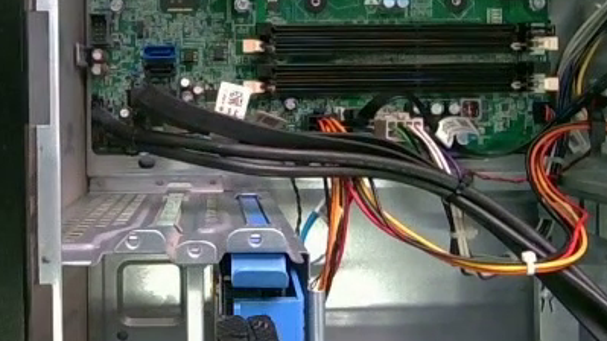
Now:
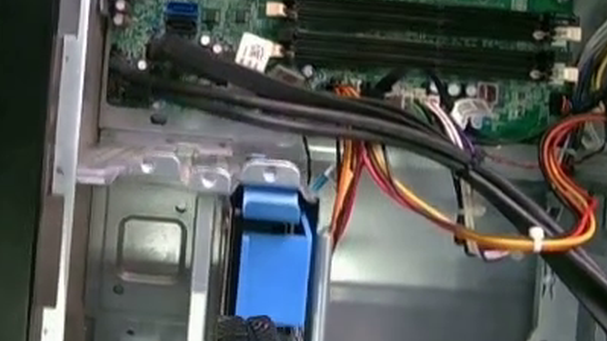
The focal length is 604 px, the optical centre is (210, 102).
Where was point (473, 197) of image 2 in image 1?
[464, 220]
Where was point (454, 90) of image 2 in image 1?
[437, 109]
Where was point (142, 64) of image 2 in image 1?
[124, 112]
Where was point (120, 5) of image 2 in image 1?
[97, 55]
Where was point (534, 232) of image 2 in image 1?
[526, 256]
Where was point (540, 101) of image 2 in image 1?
[524, 110]
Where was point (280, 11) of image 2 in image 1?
[257, 47]
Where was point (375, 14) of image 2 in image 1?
[352, 40]
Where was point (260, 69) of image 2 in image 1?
[241, 115]
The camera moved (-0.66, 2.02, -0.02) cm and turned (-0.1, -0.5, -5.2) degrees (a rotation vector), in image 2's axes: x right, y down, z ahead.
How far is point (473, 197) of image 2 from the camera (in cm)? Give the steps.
In image 1: (464, 220)
Lens distortion: small
Corrected for the turn = (464, 220) rotated by (0.1, 0.5, 5.2) degrees = (458, 242)
Parallax in y = 242 - 197 = 45 px
Pixels from centre = 242 - 102 = 140 px
Depth = (focal length · move down - pixels from centre · move ahead) / parallax = (604 · 2.02 - 140 · (-0.02)) / 45 = (1220.08 - (-2.8)) / 45 = 1222.88 / 45 = 27.2 cm
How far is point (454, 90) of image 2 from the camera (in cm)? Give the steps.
In image 1: (437, 109)
Lens distortion: small
Corrected for the turn = (437, 109) rotated by (0.1, 0.5, 5.2) degrees = (441, 129)
Parallax in y = 129 - 90 = 39 px
Pixels from centre = 129 - 102 = 27 px
Depth = (focal length · move down - pixels from centre · move ahead) / parallax = (604 · 2.02 - 27 · (-0.02)) / 39 = (1220.08 - (-0.54)) / 39 = 1220.62 / 39 = 31.3 cm
